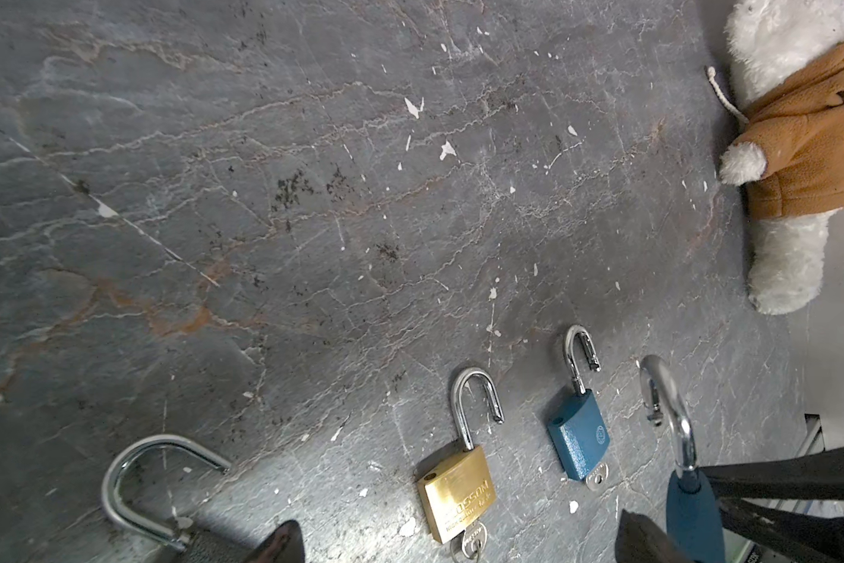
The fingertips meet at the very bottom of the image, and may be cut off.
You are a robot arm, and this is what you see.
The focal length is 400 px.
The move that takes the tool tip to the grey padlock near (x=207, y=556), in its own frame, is 0.079m left, 0.029m down and 0.019m forward.
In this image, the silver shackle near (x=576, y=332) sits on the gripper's right.
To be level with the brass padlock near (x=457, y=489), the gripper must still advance 0.067m.
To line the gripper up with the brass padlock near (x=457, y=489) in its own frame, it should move 0.002m left and 0.057m down.
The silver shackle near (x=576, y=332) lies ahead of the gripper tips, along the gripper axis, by 0.157m.
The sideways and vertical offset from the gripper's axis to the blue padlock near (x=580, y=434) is 0.067m right and 0.070m down.
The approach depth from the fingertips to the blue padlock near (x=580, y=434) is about 0.114m.
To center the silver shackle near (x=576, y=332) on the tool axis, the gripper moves 0.071m right and 0.032m down.
